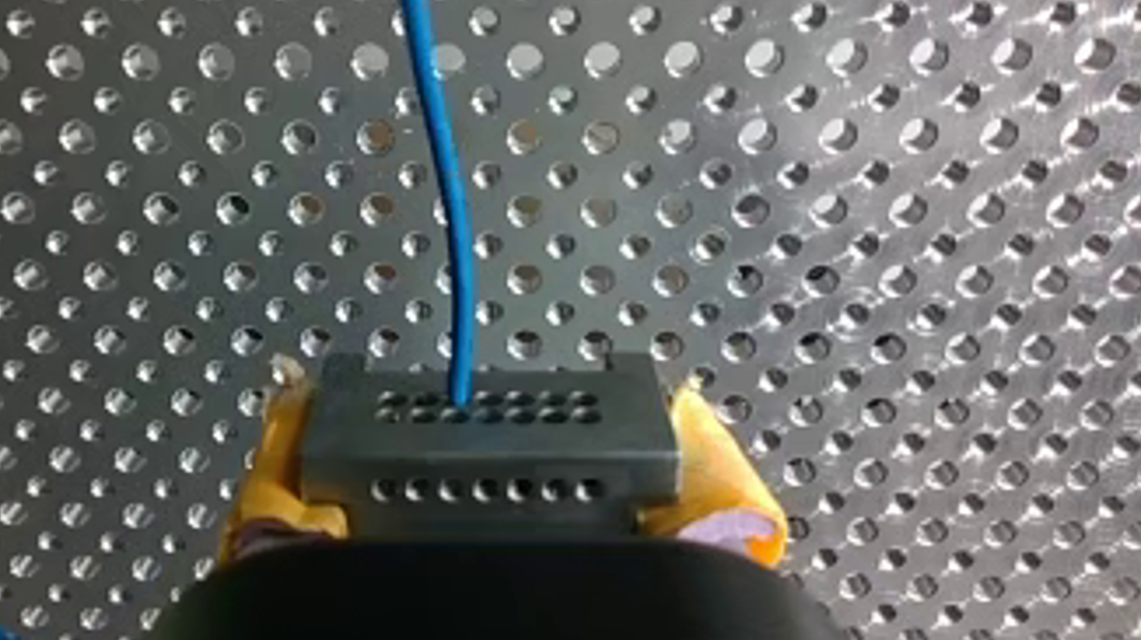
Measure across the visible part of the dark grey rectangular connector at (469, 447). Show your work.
Actual span ≈ 4.1 cm
Edges: (302, 449), (673, 445)
Apparent span = √((673 - 302)² + (449 - 445)²) = 371 px
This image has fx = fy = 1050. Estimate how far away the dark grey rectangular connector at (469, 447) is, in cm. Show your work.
Depth = focal length × actual span / apparent span = 1050 × 4.1 / 371 = 11.6 cm
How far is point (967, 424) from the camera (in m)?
0.301
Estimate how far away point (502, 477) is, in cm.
11.7
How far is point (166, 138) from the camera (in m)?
0.284
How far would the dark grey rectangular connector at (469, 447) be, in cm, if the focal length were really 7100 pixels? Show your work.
Depth = focal length × actual span / apparent span = 7100 × 4.1 / 371 = 78.5 cm
